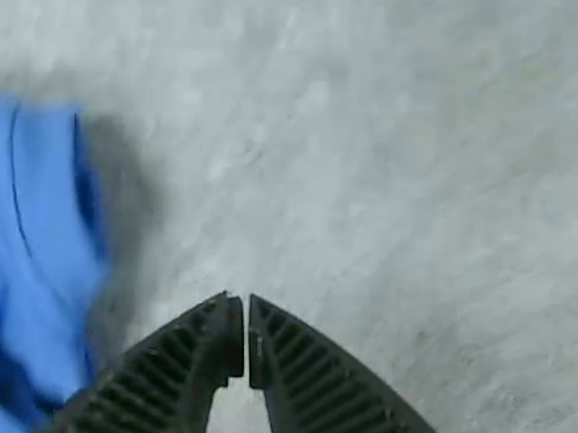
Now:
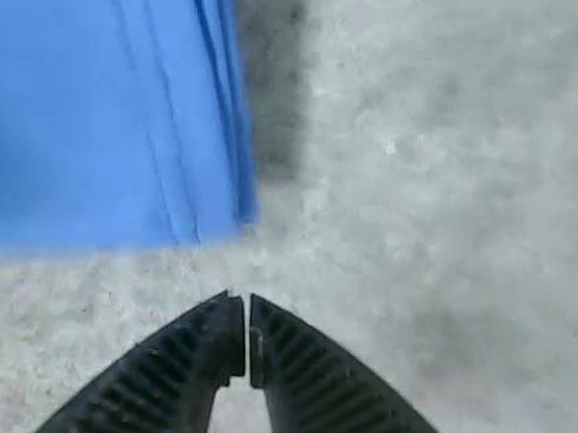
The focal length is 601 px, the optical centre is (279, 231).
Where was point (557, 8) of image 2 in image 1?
[362, 259]
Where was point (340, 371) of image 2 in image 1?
on the gripper
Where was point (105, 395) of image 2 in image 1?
on the gripper
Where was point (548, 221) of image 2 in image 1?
hidden
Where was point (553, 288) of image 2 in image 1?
out of view
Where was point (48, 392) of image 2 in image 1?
out of view
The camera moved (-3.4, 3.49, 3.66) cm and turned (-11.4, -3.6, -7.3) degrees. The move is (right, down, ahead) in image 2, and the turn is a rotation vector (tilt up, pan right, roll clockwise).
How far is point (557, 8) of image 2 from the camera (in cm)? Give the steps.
Match in image 1: (362, 259)
Lens distortion: small
Corrected for the turn = (362, 259) rotated by (11.4, 3.6, 7.3) degrees = (405, 152)
Parallax in x = 405 − 557 = -152 px
Pixels from centre = 405 − 279 = 126 px
Depth = (focal length × move right − pixels from centre × move ahead) ÷ parallax = (601 × (-3.4) − 126 × 3.66) ÷ (-152) = (-2043.4 − 461.16) ÷ (-152) = -2504.56 ÷ (-152) = 16.5 cm
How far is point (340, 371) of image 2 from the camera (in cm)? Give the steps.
Match in image 1: it moves with the camera, so can't triangulate
Depth by eye ≈ 10.8 cm
